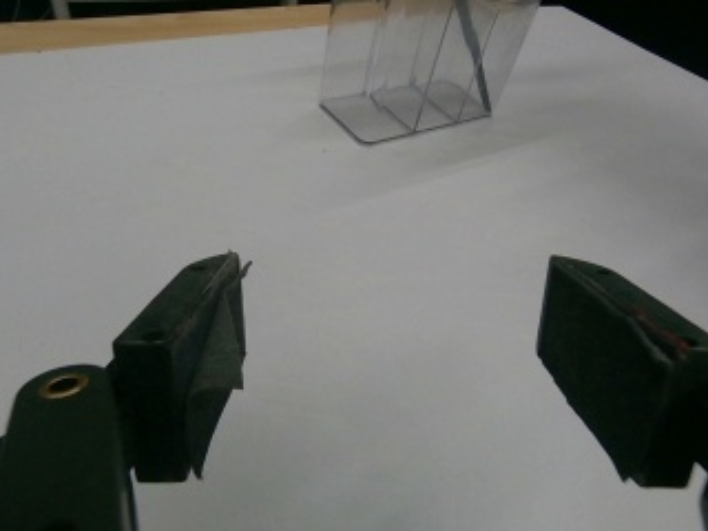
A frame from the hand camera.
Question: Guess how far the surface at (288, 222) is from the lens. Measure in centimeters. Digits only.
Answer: 25.1

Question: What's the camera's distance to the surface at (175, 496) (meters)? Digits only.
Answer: 0.154

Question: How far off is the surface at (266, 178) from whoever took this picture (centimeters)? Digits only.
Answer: 27.4

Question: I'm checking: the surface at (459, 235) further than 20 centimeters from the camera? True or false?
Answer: True.

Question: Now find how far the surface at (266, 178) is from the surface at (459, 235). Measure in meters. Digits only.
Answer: 0.114

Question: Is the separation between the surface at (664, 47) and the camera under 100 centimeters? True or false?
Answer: True.

